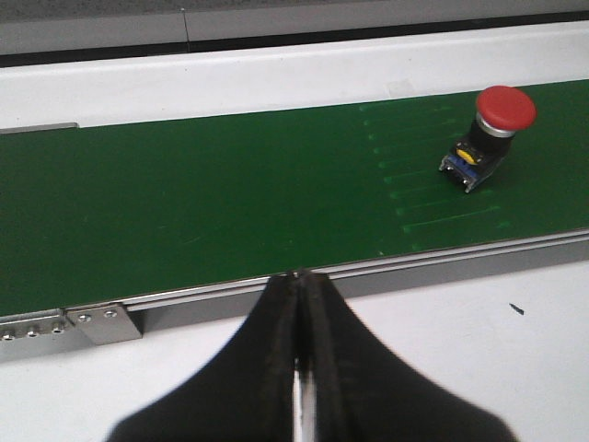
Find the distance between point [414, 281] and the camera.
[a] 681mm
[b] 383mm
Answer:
[b]
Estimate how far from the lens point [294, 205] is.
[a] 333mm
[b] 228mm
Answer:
[a]
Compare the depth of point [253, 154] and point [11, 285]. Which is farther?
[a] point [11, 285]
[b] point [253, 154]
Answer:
[b]
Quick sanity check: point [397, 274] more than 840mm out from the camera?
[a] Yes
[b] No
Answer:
[b]
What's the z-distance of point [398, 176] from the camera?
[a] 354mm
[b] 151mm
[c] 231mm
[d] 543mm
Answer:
[a]
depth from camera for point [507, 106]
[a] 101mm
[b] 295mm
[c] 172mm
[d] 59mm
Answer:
[b]
